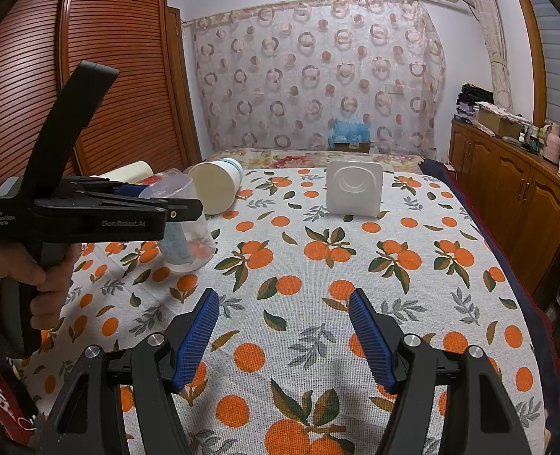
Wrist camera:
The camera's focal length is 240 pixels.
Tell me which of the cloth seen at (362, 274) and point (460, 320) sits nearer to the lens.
Point (460, 320) is nearer.

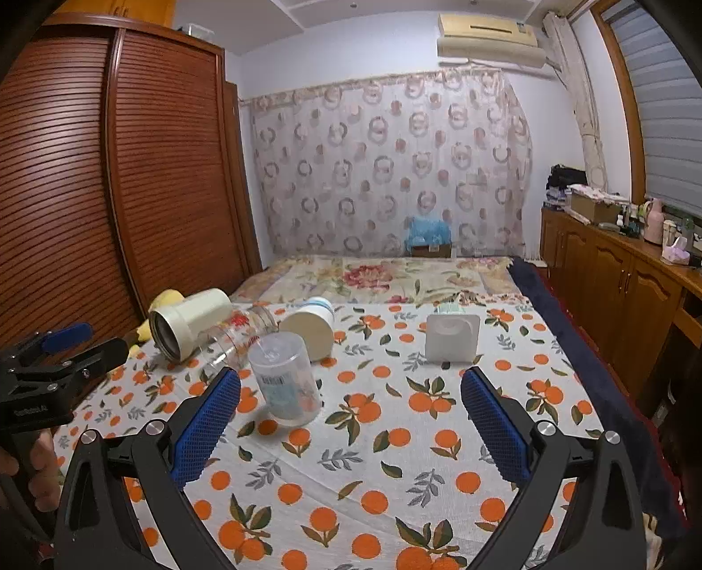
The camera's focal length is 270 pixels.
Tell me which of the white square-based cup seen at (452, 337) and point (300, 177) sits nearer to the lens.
The white square-based cup seen at (452, 337) is nearer.

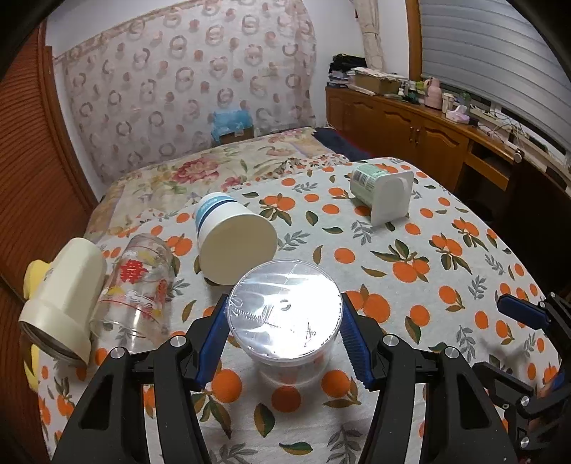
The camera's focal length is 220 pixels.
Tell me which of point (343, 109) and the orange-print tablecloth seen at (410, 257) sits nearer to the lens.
The orange-print tablecloth seen at (410, 257) is nearer.

